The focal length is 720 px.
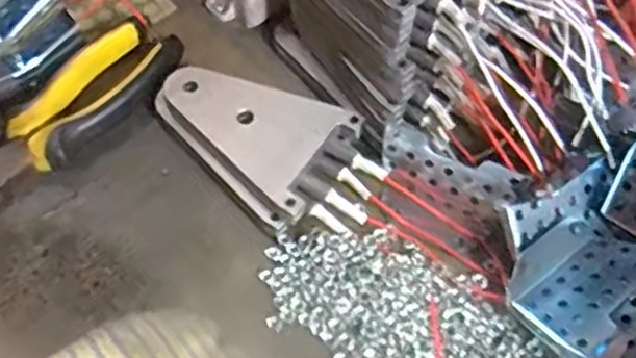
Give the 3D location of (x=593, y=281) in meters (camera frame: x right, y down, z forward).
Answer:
(0.121, 0.045, 0.321)

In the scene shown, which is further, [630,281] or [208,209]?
[208,209]

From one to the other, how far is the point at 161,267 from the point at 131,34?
13.9 centimetres

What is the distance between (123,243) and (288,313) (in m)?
0.09

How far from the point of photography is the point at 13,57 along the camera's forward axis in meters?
0.36

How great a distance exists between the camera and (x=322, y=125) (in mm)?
358

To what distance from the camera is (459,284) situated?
1.089 ft

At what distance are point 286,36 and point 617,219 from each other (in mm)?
196

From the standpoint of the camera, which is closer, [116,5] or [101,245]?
[101,245]

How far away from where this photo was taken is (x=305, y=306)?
32.7 cm

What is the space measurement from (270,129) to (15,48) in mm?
139

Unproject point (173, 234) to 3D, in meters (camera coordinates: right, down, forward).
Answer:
(-0.071, 0.027, 0.348)

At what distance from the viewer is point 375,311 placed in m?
0.32

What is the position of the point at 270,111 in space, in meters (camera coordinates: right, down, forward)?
(-0.024, -0.034, 0.363)

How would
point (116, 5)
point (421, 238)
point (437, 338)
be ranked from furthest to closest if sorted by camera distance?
point (116, 5) → point (421, 238) → point (437, 338)

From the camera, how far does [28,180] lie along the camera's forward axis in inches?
14.09

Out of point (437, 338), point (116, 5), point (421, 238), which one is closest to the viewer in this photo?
point (437, 338)

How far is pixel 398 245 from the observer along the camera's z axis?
34.0 centimetres

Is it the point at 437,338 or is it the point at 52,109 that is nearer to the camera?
the point at 437,338

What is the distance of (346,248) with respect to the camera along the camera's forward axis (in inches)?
13.43

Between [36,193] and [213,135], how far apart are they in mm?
94

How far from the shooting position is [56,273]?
335mm

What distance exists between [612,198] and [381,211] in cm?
10.7
